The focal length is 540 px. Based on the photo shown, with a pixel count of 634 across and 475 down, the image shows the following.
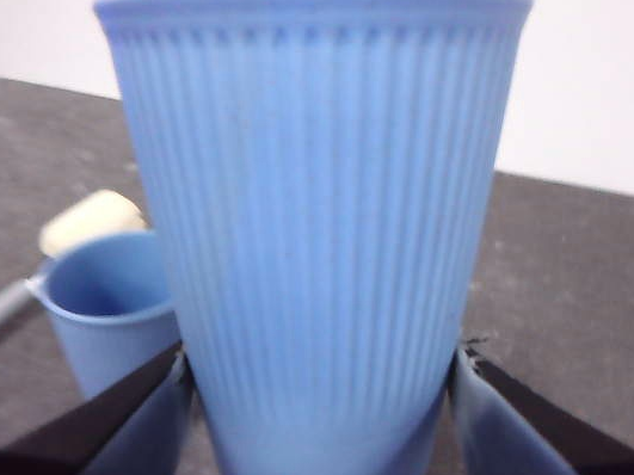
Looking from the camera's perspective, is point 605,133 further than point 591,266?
Yes

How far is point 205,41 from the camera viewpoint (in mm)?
67

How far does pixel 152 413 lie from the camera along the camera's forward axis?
100 mm

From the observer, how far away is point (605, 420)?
1.127 ft

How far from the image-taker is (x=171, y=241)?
9.1 cm

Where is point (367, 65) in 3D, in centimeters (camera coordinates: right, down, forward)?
(0.6, -2.1, 6.6)

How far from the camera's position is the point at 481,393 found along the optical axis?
106 millimetres

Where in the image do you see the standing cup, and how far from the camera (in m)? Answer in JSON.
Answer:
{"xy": [112, 307], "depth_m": 0.319}

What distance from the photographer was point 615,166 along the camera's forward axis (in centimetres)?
62.8

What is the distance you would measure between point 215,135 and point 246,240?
0.016m

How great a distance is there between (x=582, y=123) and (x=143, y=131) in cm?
63.9

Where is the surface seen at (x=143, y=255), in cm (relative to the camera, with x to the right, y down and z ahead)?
(-10.1, 1.1, 31.5)

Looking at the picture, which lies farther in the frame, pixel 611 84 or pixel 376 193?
pixel 611 84

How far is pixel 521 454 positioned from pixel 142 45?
3.46 inches

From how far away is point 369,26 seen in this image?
6.4 cm

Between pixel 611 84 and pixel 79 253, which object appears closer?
pixel 79 253

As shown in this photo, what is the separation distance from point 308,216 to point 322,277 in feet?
0.035

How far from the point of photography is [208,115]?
7.2cm
